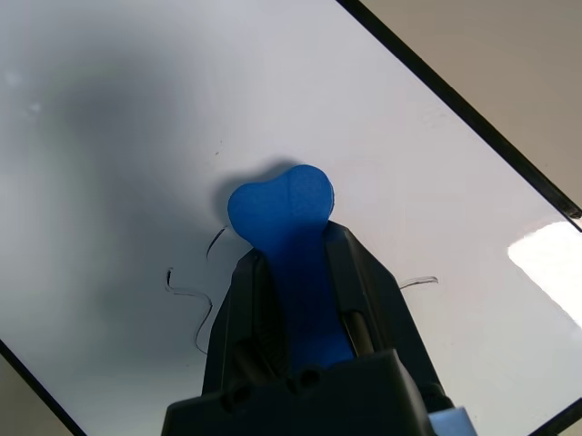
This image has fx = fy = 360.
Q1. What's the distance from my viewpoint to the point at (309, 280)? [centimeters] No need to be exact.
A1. Somewhere near 12cm.

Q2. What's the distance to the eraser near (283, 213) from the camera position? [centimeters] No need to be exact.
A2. About 12cm from the camera.

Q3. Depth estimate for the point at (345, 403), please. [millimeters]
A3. 58mm or so.

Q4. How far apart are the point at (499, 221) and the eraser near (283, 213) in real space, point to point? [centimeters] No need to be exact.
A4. ~9cm

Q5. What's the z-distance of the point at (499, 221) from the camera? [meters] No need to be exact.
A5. About 0.14m.

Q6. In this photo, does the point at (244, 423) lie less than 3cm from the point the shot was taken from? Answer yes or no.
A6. No

